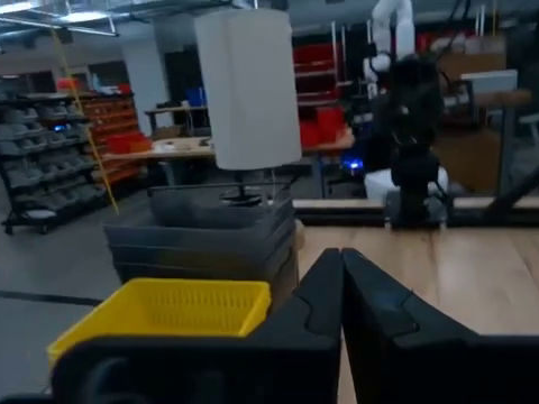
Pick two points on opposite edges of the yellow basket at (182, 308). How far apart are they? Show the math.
True size: about 17.9 cm
Edges: (74, 324), (269, 295)
Apparent size = sqrt((269 - 74)^2 + (324 - 295)^2) = 197 px
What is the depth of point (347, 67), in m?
3.947
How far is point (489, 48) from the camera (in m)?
2.276
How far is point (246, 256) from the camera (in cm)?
38.0
